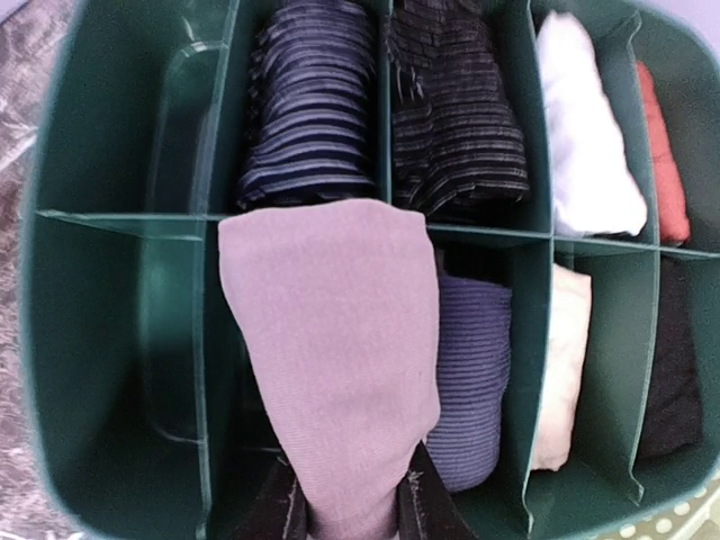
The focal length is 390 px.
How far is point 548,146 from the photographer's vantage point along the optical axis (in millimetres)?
126

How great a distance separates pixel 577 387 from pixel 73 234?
0.751 feet

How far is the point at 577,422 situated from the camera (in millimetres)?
161

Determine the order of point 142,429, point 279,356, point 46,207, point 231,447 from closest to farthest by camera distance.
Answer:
point 279,356, point 46,207, point 231,447, point 142,429

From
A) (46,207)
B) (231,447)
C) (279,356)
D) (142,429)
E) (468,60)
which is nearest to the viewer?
(279,356)

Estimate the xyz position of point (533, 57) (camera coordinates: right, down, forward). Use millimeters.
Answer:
(74, -85, 127)

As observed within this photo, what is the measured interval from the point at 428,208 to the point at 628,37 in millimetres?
144

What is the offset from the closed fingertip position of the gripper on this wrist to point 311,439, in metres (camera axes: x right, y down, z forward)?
(-0.008, -0.020, -0.025)

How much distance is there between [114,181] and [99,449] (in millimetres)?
121

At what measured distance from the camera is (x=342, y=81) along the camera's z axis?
0.426 ft

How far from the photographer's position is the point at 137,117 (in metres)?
0.163

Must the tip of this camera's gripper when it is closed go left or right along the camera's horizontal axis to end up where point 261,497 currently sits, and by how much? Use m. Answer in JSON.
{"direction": "left", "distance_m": 0.019}

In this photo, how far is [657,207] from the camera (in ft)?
0.435

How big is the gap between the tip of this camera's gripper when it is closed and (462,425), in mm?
55

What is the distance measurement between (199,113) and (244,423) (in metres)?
0.160

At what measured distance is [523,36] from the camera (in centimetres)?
13.0

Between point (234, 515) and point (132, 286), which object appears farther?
point (132, 286)

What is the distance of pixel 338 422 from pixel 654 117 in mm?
193

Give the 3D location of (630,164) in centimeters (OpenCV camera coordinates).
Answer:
(12.4, -4.6, 13.4)

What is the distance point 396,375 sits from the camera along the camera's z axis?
7.3 cm

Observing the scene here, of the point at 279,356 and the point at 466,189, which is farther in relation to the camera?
the point at 466,189

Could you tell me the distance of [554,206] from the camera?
126 mm

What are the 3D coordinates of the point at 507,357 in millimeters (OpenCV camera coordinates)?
(63, 35, 142)

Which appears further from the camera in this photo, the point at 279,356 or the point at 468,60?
the point at 468,60

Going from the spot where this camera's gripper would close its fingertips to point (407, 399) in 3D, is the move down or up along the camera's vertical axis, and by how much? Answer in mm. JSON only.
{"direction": "up", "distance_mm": 26}

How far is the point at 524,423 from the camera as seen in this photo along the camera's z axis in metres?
0.134
